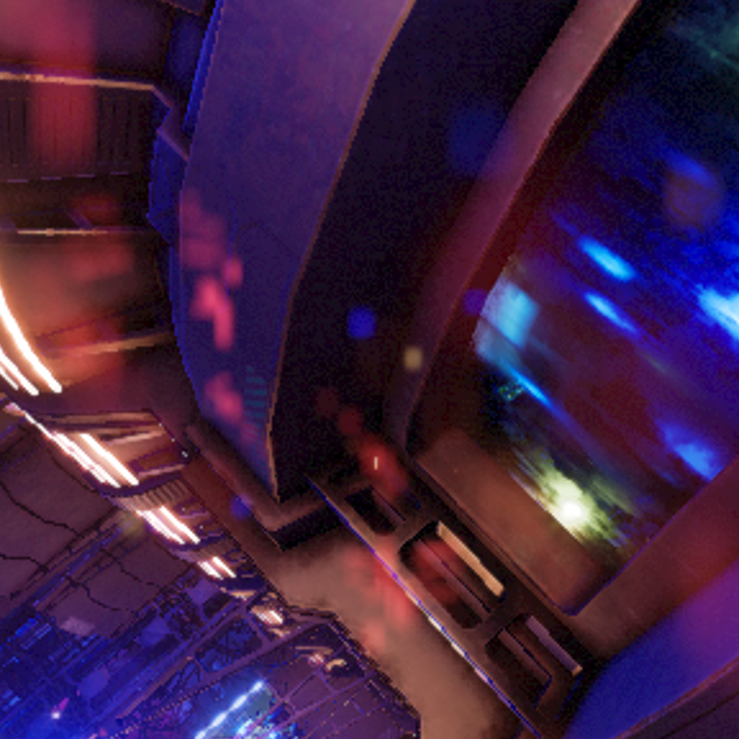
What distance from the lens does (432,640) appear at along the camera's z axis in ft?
13.4

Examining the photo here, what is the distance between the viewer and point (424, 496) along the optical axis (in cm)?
381

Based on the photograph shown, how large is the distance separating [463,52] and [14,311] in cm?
288

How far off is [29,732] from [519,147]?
3007 cm

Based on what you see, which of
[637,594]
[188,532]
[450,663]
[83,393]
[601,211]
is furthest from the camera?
[188,532]

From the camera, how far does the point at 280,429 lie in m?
3.45

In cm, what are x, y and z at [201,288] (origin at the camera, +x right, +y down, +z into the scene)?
(-69, -32, 330)

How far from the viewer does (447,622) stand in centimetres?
355

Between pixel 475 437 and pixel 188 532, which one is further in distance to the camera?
pixel 188 532

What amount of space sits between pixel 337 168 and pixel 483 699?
272 cm

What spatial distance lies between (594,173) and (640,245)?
0.91ft

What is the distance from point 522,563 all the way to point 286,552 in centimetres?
135

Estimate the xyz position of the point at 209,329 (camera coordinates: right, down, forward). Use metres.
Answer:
(-0.68, -0.16, 3.41)

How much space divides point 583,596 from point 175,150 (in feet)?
8.08

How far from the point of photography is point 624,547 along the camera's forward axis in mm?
3339

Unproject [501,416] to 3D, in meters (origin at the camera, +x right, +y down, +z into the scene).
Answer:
(0.54, 0.21, 3.52)

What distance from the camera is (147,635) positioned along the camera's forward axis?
27927mm

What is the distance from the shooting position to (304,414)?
344 centimetres

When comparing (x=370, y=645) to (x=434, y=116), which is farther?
(x=370, y=645)

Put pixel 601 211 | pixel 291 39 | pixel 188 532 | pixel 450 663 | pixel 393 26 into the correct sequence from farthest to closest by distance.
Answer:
1. pixel 188 532
2. pixel 450 663
3. pixel 601 211
4. pixel 291 39
5. pixel 393 26

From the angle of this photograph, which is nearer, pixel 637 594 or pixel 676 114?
pixel 676 114

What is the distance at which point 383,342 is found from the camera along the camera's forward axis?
3.30 meters

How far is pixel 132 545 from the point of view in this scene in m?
16.3
